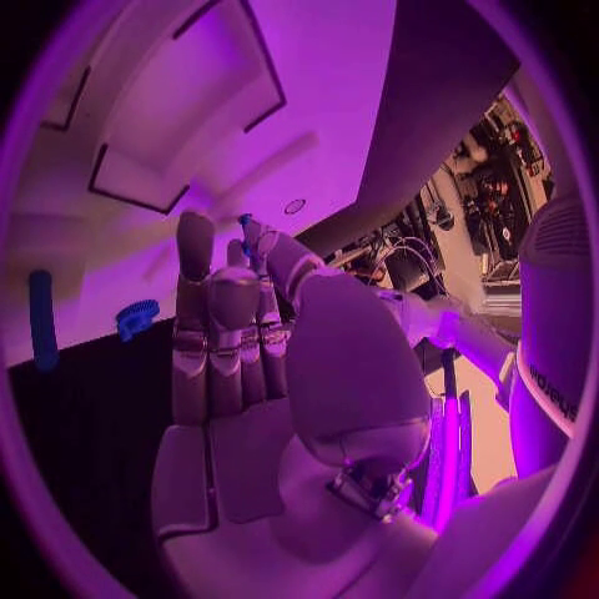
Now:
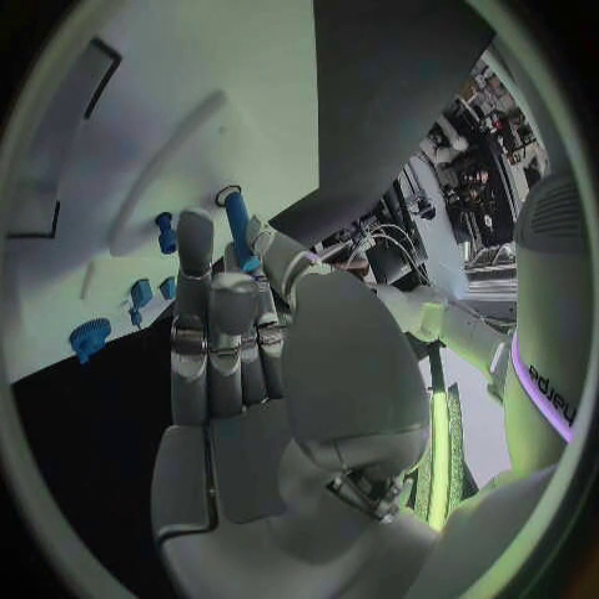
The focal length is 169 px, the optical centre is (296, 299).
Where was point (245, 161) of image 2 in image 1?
[311, 180]
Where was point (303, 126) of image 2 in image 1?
[356, 157]
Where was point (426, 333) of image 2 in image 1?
[440, 341]
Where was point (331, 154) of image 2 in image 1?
[370, 176]
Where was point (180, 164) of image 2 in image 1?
[270, 176]
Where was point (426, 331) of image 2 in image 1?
[441, 338]
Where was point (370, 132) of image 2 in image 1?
[401, 159]
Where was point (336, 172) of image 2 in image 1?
[370, 189]
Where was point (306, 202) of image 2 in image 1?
[342, 212]
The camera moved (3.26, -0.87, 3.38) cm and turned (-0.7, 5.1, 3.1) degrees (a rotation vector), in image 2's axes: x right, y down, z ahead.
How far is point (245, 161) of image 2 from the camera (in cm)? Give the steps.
Match in image 1: (311, 180)
Lens distortion: too large to triangulate
Depth ≈ 10.0 cm
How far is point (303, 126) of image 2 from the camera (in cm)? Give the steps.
Match in image 1: (356, 157)
Lens distortion: too large to triangulate
Depth ≈ 9.8 cm
